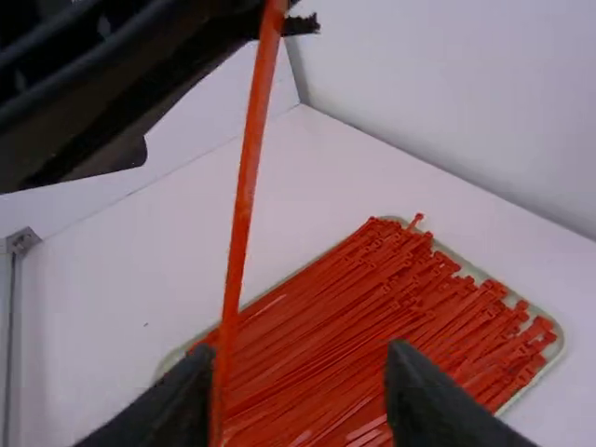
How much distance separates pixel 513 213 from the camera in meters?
0.479

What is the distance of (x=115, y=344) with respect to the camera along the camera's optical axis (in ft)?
1.546

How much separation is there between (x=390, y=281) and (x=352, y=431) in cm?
17.2

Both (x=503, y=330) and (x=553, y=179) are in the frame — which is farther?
(x=553, y=179)

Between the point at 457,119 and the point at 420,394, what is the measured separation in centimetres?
53.7

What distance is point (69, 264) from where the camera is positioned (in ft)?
2.017

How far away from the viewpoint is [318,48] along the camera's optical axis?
72.6cm

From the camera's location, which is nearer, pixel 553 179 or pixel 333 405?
pixel 333 405

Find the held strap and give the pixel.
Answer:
[247,186]

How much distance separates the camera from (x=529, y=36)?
1.272 ft

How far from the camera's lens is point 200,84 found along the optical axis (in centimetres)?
70.5

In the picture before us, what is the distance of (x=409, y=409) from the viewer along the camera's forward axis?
0.061 m

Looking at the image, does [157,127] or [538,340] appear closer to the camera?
[538,340]

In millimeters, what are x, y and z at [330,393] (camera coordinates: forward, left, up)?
(357, -30, -163)

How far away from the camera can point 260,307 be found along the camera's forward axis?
0.454 meters

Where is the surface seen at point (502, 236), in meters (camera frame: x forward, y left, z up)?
(0.457, -0.256, -0.010)

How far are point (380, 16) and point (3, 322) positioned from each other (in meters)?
0.705

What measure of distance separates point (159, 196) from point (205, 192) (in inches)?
3.95
